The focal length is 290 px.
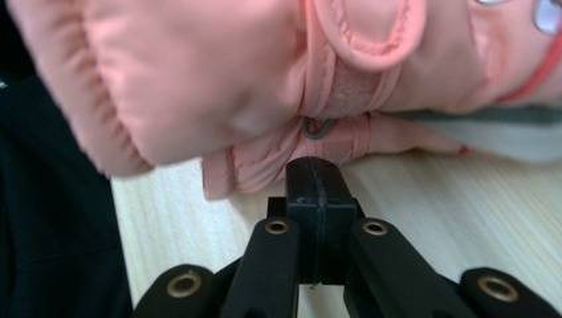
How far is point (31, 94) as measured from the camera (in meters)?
0.250

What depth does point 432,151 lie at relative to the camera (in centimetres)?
12.1

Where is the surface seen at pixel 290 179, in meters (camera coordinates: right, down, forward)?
(0.003, 0.006, 0.085)

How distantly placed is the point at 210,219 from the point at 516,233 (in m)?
0.119

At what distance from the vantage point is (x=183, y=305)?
0.050 meters

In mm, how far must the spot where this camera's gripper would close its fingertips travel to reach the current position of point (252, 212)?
25

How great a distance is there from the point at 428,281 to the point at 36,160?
0.276 metres

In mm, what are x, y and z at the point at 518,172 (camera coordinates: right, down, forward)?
(94, 6, 113)

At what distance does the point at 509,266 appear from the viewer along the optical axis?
0.334ft

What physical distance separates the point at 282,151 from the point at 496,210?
8.5 centimetres

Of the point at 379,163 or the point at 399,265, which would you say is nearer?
the point at 399,265

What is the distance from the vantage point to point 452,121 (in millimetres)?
116

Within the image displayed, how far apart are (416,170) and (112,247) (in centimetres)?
20.4

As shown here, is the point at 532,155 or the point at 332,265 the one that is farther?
the point at 532,155

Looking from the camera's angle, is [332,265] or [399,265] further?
[332,265]

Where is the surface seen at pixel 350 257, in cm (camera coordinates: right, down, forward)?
(1.7, 2.4, 7.1)

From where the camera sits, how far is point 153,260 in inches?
4.82

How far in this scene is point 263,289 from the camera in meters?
0.051

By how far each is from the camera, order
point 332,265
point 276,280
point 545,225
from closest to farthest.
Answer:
1. point 276,280
2. point 332,265
3. point 545,225

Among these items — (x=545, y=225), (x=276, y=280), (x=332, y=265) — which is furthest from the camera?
(x=545, y=225)

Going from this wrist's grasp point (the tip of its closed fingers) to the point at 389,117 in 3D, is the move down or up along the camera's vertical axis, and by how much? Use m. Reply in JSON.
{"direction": "up", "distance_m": 0.023}

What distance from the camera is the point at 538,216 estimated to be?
0.106 m

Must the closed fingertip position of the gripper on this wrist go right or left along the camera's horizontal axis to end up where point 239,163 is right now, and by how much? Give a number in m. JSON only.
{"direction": "left", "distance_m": 0.023}

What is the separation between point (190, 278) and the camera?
0.058 m

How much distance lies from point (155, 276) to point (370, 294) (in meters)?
0.094

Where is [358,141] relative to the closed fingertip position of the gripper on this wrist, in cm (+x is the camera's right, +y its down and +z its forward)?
(2.3, -1.4, 0.7)

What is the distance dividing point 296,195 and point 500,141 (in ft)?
0.306
